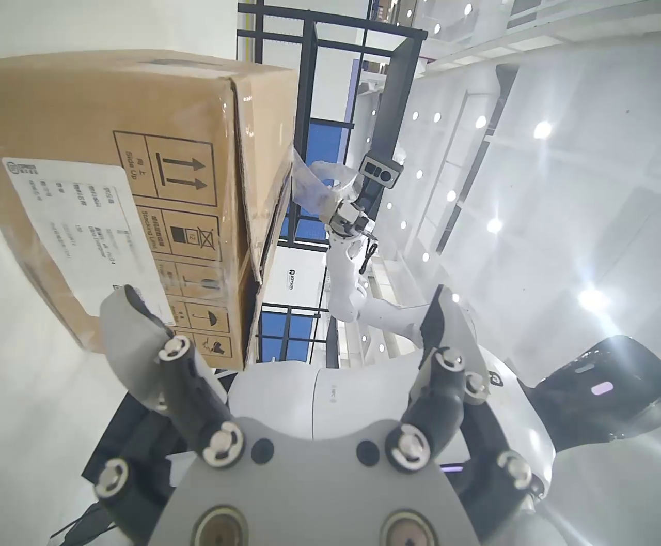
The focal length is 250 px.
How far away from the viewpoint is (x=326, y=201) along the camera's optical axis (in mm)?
402

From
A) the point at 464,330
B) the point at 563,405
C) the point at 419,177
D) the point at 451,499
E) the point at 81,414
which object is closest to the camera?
the point at 451,499

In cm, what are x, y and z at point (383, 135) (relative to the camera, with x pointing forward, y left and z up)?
(95.2, -26.6, 55.6)

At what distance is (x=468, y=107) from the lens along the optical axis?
15.844 feet

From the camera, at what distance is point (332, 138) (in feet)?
8.874

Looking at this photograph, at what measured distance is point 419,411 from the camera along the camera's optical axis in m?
0.065

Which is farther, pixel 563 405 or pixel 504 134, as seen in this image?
pixel 504 134

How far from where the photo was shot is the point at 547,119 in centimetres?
366.5

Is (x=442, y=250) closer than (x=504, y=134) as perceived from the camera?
No

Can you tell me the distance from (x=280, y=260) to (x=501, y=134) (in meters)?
4.677

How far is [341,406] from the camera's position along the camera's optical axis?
0.483m

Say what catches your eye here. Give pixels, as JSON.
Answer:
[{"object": "box", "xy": [170, 129]}, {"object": "white label", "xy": [77, 216]}, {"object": "crumpled clear tape strip", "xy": [315, 181]}]

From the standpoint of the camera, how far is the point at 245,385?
21.30 inches

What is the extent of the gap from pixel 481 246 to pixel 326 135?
394.2cm

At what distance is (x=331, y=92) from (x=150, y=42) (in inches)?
109.32

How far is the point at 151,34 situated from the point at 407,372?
2.158ft

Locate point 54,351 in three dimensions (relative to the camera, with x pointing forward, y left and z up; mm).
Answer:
(199, 228, -65)

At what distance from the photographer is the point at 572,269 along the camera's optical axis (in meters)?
3.467
